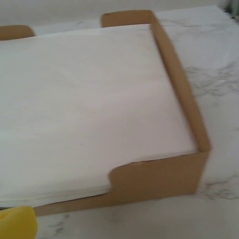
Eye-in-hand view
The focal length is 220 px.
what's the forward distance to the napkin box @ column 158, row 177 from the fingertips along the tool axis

4.7 centimetres.

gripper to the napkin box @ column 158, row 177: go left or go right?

Right.

